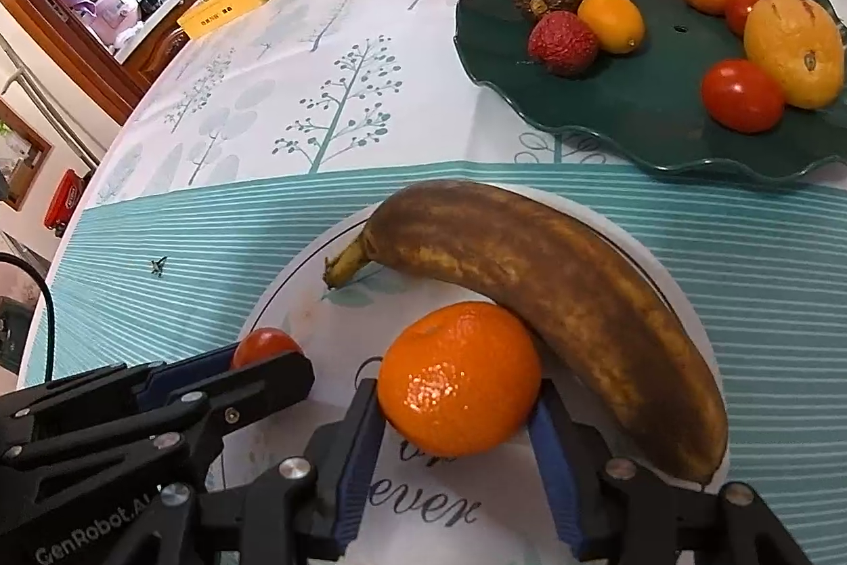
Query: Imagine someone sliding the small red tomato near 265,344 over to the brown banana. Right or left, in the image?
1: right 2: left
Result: 1: right
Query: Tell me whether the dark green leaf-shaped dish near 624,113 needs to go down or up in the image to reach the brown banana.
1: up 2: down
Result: 2: down
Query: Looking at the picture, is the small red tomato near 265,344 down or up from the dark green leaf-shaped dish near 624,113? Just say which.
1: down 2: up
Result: 1: down
